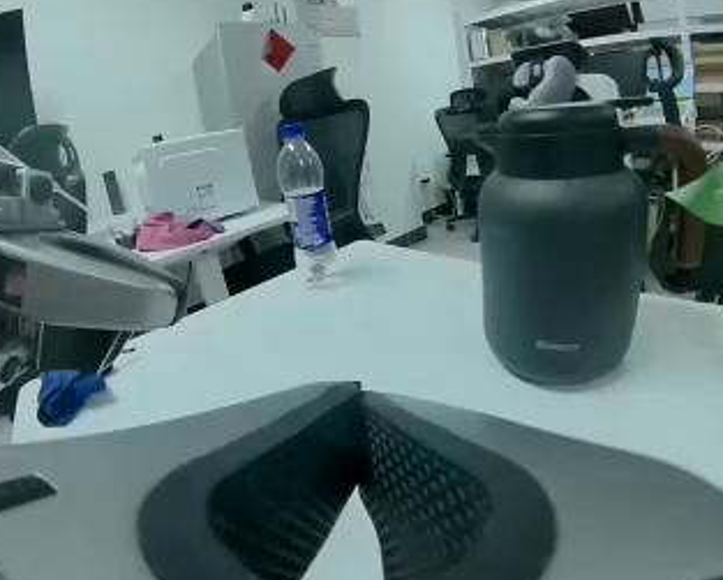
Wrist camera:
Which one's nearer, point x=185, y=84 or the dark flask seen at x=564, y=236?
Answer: The dark flask seen at x=564, y=236.
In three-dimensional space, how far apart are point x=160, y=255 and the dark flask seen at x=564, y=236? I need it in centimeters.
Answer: 83.6 cm.
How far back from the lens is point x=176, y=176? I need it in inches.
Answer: 33.4 in.
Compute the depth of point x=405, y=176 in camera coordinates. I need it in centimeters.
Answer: 252.5 cm.
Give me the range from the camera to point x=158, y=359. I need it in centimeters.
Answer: 39.7 cm.
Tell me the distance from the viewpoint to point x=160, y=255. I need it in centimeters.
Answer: 77.2 cm.
